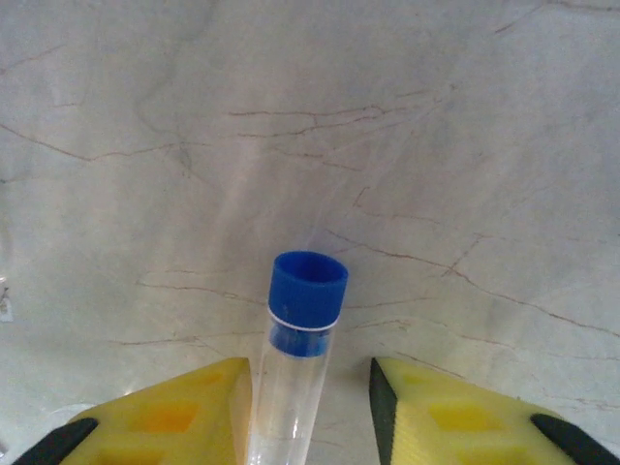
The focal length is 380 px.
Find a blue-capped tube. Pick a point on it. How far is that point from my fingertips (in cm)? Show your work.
Where the fingertips would meet: at (311, 377), depth ≈ 9.3 cm
Blue-capped tube: at (308, 280), depth ≈ 7.8 cm
Forward = object depth − fingertip depth = 7.8 − 9.3 = -1.5 cm
Right of the fingertips ≈ -0.1 cm
Down from the fingertips ≈ -2.6 cm
Distance = √(forward² + right² + down²) = √((-1.5)² + (-0.1)² + (-2.6)²) = 3.0 cm
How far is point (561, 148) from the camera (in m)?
0.070
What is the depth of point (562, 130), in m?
0.069
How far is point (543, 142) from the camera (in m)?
0.070
